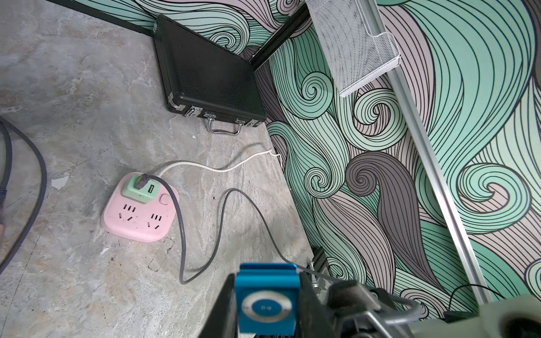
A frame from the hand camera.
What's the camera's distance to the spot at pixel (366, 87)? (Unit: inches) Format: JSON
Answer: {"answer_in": 22.2}
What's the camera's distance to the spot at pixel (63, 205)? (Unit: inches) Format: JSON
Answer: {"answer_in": 10.7}
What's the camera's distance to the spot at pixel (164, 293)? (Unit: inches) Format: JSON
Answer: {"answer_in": 12.9}
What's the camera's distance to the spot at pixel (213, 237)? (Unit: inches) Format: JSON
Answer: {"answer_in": 16.6}
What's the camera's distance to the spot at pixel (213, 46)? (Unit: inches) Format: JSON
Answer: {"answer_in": 20.6}
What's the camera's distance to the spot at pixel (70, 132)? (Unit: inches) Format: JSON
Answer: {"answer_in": 11.9}
